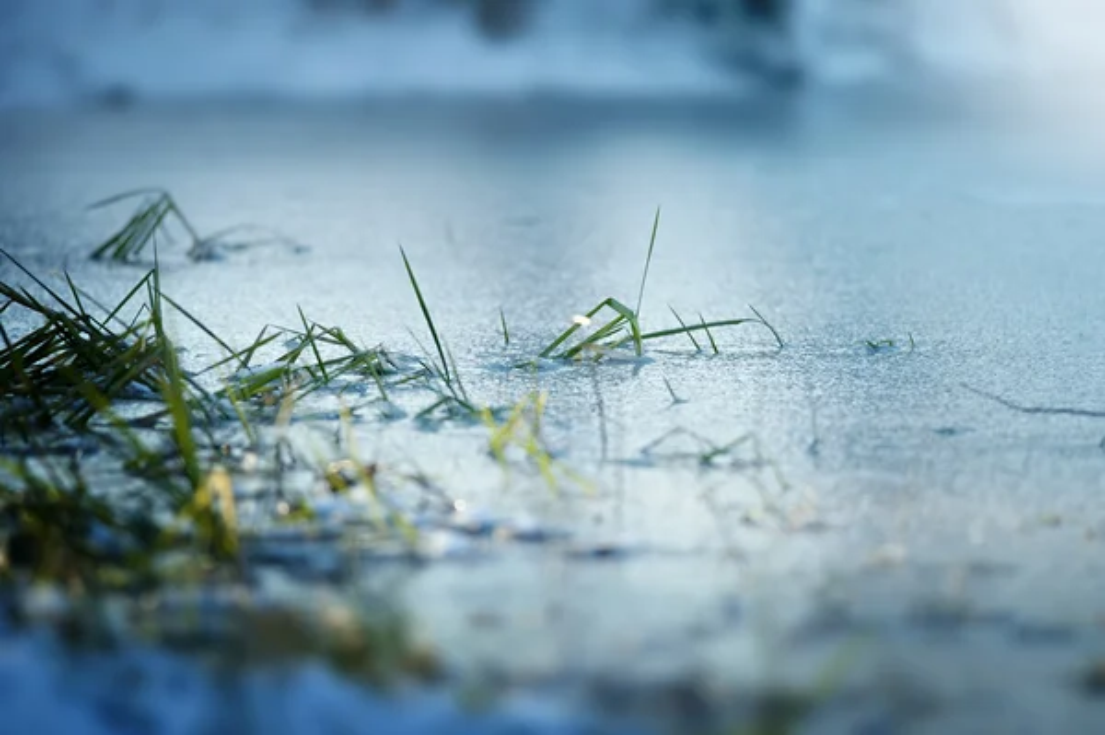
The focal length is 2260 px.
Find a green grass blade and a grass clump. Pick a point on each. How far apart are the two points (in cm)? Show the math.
Green grass blade: pixel (426, 315), depth ≈ 147.7 cm
Grass clump: pixel (632, 325), depth ≈ 157.6 cm
Difference in the image plane ≈ 13.8 cm
Depth difference = 157.6 − 147.7 = 9.9 cm
Distance = √(difference in the image plane² + depth difference²) = √(13.8² + 9.9²) = 17.0 cm
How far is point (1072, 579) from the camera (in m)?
1.17
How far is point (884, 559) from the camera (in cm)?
118.6
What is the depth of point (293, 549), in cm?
120.1
